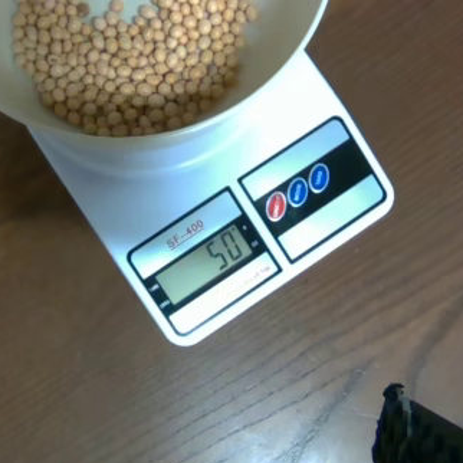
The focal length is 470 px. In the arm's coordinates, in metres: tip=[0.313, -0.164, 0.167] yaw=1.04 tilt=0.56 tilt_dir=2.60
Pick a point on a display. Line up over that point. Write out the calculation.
Display: pixel (225, 250)
Where the gripper would land: (168, 350)
Gap right in the image ~ 0.030 m
Gap up in the image ~ 0.056 m
Image right, in the arm's axes = (cos(yaw), sin(yaw)) = (cos(1.04), sin(1.04)) = (0.506, 0.862)
Image up, in the arm's axes = (-sin(yaw), cos(yaw)) = (-0.862, 0.506)
Move = gap right * image right + gap up * image up = 0.030 * (0.506, 0.862) + 0.056 * (-0.862, 0.506) = (-0.033, 0.054) m
New position = tip + move = (0.313, -0.164) + (-0.033, 0.054) = (0.280, -0.110) m
Distance to move = sqrt((-0.033)**2 + 0.054**2) = 0.063 m
Lined up before the move (within 0.02 m)? 0.063 >= 0.02, so no
